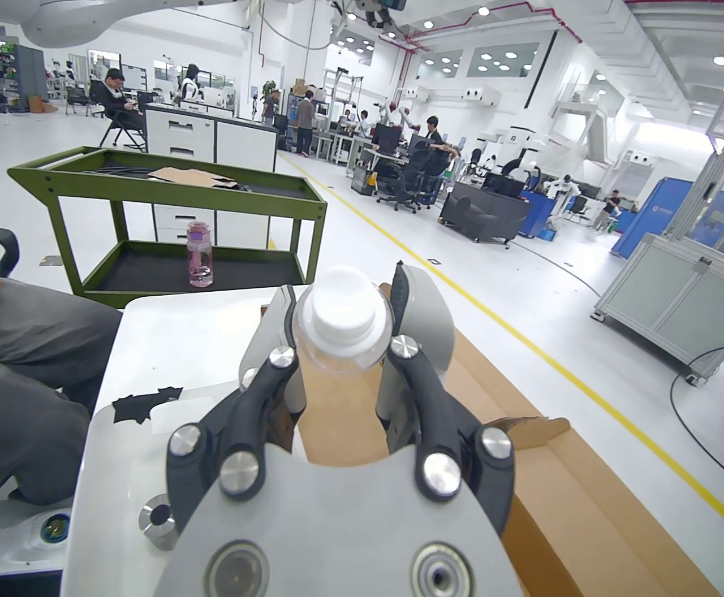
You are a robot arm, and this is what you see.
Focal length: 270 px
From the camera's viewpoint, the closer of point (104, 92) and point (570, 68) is point (104, 92).
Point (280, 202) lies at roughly 0.73 m from the camera.
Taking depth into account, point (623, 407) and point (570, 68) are 5.77 m apart.
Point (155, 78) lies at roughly 5.78 m from the camera.
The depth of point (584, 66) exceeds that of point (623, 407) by 2.71 m.
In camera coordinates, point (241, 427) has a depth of 0.07 m.
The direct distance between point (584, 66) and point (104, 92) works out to 7.56 m.
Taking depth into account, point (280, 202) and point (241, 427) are 0.73 m apart.
